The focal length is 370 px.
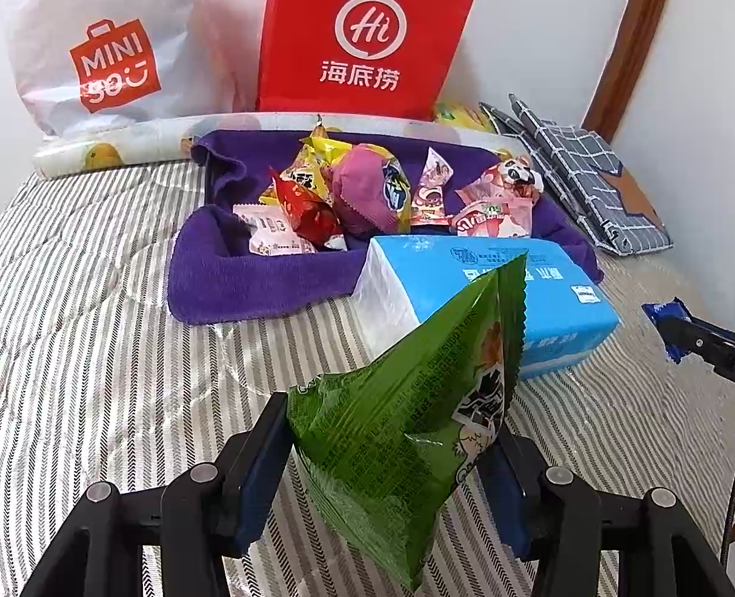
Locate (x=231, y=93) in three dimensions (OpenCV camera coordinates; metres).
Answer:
(-0.163, -0.243, 0.371)

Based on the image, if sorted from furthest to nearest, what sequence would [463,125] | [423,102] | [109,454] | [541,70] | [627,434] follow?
1. [541,70]
2. [463,125]
3. [423,102]
4. [627,434]
5. [109,454]

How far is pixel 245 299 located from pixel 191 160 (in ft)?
0.750

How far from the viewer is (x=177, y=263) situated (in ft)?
0.649

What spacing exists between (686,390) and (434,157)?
352 millimetres

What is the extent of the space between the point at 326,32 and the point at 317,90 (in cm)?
7.4

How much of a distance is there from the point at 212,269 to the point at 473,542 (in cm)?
19.7

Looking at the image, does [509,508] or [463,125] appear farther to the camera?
[463,125]

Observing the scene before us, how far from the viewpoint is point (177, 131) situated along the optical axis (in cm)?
30.8

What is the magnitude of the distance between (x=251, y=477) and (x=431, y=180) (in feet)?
1.080

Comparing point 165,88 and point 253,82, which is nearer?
point 165,88

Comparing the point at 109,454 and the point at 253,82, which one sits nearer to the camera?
the point at 109,454

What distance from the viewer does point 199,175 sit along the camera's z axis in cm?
32.6

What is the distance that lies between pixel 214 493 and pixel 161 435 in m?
0.112

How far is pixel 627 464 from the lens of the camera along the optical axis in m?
0.189

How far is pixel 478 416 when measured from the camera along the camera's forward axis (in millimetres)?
82

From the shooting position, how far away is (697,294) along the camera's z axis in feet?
1.382

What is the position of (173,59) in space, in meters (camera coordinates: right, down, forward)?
(-0.192, -0.234, 0.273)

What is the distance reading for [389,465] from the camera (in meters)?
0.080

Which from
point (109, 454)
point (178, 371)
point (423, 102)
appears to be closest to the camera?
point (109, 454)

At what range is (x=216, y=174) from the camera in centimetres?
27.8

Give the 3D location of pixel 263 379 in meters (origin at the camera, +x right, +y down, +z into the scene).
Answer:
(-0.056, 0.043, 0.192)

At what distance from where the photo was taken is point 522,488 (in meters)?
0.069
